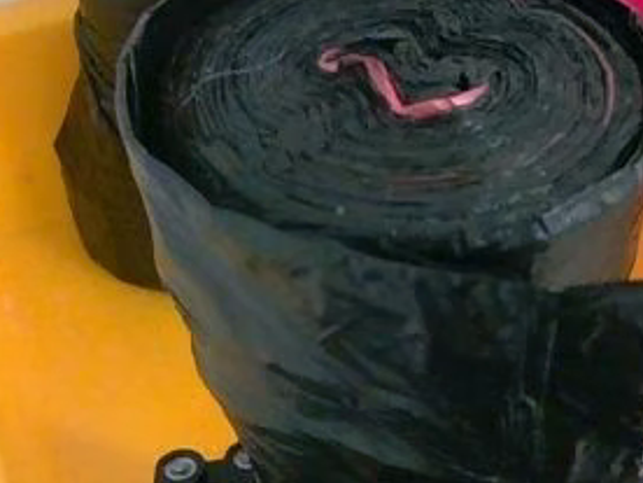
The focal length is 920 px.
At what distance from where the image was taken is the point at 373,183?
0.079 metres

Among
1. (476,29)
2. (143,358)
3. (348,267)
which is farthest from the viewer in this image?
(143,358)

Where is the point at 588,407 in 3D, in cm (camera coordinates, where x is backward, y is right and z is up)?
(-8.3, 2.5, -1.5)

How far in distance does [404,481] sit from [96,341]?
0.192m

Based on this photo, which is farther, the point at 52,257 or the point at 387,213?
the point at 52,257

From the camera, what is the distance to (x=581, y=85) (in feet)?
0.289

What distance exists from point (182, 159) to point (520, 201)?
30 mm

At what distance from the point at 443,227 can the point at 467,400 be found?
0.055 feet

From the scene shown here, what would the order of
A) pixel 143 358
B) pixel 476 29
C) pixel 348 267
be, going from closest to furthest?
1. pixel 348 267
2. pixel 476 29
3. pixel 143 358

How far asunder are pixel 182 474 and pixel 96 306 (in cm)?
14.7

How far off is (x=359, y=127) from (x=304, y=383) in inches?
0.96

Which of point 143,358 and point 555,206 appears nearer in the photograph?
point 555,206

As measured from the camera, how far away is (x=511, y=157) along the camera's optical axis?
8.1 centimetres

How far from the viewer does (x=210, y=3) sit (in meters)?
0.102

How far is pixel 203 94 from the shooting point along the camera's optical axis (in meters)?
0.091

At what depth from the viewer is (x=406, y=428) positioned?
85 millimetres

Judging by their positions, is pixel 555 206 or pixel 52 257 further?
pixel 52 257

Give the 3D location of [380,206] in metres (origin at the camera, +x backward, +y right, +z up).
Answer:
(-0.077, 0.005, 0.003)

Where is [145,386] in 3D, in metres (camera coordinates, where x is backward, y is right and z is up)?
(-0.257, -0.049, -0.041)

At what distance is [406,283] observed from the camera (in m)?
0.072

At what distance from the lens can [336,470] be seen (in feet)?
0.309

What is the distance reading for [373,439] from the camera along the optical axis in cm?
8.8
